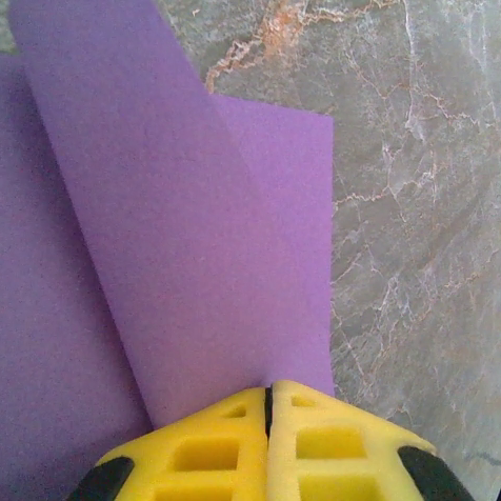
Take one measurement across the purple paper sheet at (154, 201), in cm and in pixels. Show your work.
True span ≈ 3.2 cm
Opposite edges: (81, 228), (248, 168)
Apparent span = √((248 − 81)² + (228 − 168)²) = 177 px
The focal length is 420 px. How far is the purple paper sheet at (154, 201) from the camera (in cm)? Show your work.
Depth = focal length × true span / apparent span = 420 × 3.2 / 177 = 7.6 cm
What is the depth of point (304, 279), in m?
0.102
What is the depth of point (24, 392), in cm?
6.2
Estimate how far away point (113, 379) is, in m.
0.070
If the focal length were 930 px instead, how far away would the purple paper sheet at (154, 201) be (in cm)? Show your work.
Depth = focal length × true span / apparent span = 930 × 3.2 / 177 = 16.8 cm
